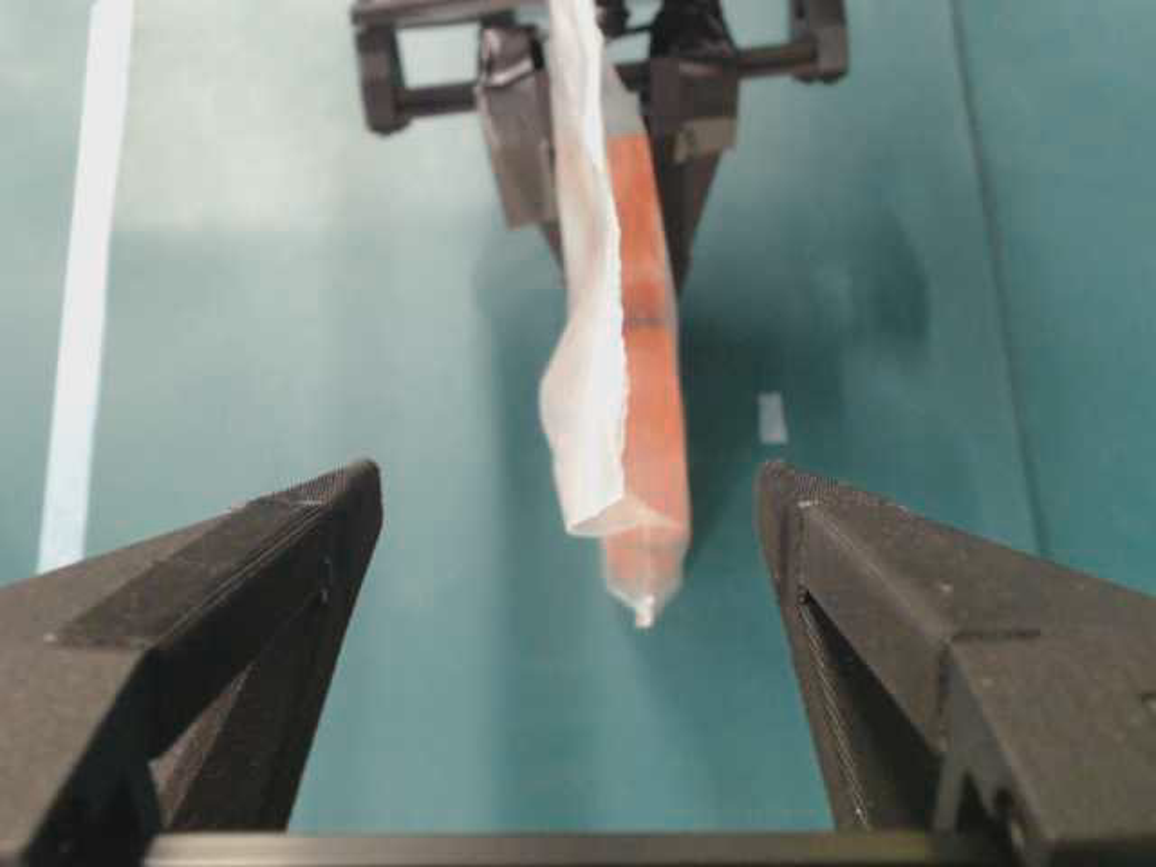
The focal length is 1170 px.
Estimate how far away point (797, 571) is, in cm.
13.1
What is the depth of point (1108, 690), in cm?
8.0
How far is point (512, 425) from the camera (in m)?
0.425
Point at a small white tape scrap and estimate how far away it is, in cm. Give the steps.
Position in the image: (772, 416)
Opposite edges: (771, 392), (774, 444)
Size in the image = sqrt((774 - 771)^2 + (444 - 392)^2) = 52 px
Real size: about 1.9 cm
Depth = focal length * real size / size in the image = 1170 * 1.9 / 52 = 42.8 cm
